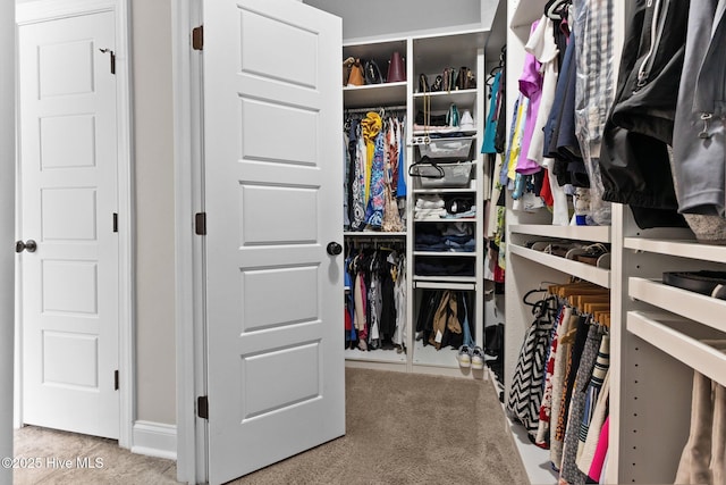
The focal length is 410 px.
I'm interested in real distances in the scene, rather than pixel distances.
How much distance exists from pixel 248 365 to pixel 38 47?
1.88 metres

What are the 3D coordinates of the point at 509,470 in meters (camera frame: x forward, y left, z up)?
(1.65, -0.60, -0.93)

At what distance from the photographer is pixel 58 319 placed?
6.54 feet

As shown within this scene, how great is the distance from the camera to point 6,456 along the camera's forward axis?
3.21ft

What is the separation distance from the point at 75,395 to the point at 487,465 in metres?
1.94

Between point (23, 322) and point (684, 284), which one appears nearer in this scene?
point (684, 284)

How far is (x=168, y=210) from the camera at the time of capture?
5.94ft

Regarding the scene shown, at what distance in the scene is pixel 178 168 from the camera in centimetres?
162

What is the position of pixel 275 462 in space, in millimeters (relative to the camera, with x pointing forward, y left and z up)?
(1738, 377, -943)

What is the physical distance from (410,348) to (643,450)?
6.31ft

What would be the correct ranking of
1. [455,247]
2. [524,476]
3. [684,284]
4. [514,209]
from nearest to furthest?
[684,284]
[524,476]
[514,209]
[455,247]

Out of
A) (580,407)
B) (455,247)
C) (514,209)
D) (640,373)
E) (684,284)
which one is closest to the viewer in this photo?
(684,284)

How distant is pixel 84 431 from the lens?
6.42 ft

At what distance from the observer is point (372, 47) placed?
109 inches

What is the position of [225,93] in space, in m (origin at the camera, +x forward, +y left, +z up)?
(1.63, 0.55, 0.60)

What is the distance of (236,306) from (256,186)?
50 cm

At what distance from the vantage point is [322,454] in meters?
1.79

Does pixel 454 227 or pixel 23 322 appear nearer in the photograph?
pixel 23 322

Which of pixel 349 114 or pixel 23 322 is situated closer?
pixel 23 322

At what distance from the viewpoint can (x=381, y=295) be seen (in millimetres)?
2916

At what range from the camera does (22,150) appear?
2021 millimetres

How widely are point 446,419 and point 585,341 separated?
108 cm

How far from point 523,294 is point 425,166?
1.13 meters
